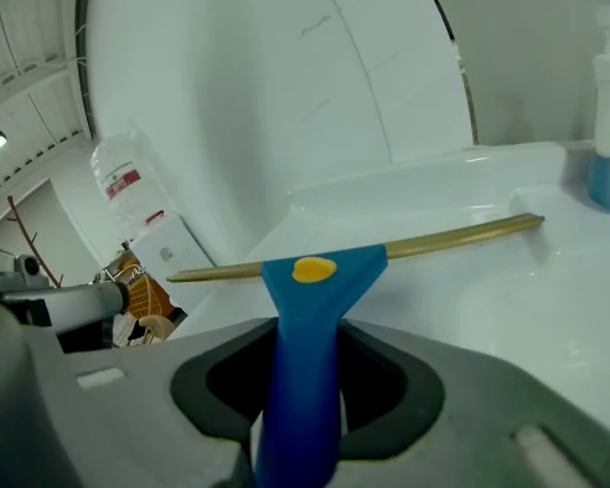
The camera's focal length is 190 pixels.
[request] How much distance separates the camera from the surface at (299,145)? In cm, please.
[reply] Looking through the camera, the surface at (299,145) is about 25.7 cm away.
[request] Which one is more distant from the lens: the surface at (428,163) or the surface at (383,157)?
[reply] Ranking the surface at (428,163) and the surface at (383,157) by depth, the farther comes out as the surface at (383,157).
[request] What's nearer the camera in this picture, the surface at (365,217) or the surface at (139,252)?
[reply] In the comparison between the surface at (365,217) and the surface at (139,252), the closer to the camera is the surface at (365,217).
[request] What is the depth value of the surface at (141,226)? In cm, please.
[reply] The distance between the lens and the surface at (141,226) is 77.5 cm.
